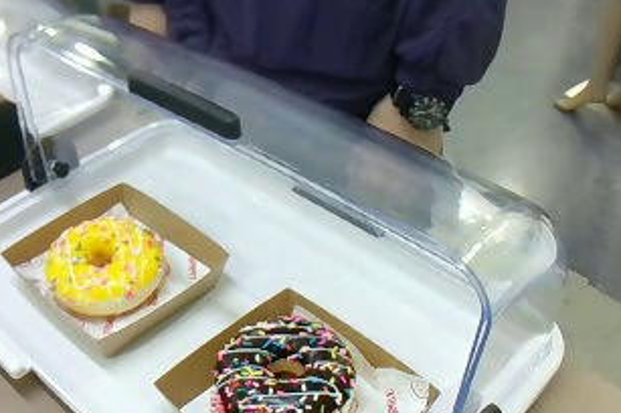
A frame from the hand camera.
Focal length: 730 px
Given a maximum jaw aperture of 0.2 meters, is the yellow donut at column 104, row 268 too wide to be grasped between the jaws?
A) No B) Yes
A
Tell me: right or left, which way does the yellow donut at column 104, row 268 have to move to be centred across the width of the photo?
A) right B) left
A
